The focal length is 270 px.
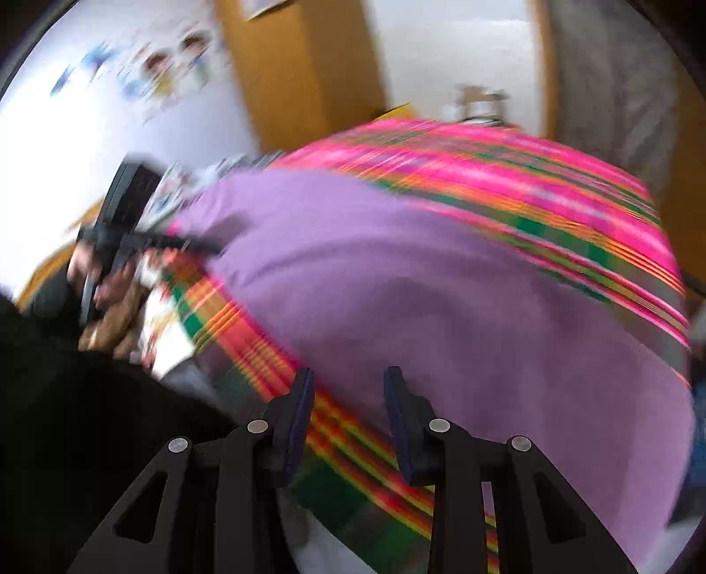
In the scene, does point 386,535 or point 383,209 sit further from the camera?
point 383,209

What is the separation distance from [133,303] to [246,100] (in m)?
1.407

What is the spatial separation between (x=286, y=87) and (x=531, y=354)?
154.7 centimetres

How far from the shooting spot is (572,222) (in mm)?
222

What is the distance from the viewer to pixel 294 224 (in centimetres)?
29.4

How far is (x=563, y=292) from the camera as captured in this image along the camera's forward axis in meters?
0.151

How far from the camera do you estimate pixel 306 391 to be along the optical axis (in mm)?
101

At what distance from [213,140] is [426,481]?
6.771 ft

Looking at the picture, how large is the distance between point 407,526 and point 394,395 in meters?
0.074

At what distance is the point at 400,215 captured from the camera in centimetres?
24.8

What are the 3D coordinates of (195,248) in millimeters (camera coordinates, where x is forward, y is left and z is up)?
(270, 180, 62)

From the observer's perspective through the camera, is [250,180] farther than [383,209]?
Yes

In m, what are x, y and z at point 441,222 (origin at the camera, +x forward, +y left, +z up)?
(0.222, -0.078, 0.070)

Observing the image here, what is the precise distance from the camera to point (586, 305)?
0.139 metres

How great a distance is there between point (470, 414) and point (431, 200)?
248 millimetres

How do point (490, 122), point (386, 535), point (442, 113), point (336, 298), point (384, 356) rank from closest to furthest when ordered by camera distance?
point (386, 535), point (384, 356), point (336, 298), point (490, 122), point (442, 113)

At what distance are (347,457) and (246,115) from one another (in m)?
2.120

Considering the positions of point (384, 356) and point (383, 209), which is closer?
point (384, 356)

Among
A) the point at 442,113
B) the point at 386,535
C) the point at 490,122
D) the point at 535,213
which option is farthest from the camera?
the point at 442,113

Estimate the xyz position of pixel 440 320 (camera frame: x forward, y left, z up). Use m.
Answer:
(0.168, -0.056, -0.011)

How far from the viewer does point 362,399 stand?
14.8 centimetres

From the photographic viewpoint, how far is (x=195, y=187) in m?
1.203

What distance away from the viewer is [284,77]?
1.010 meters
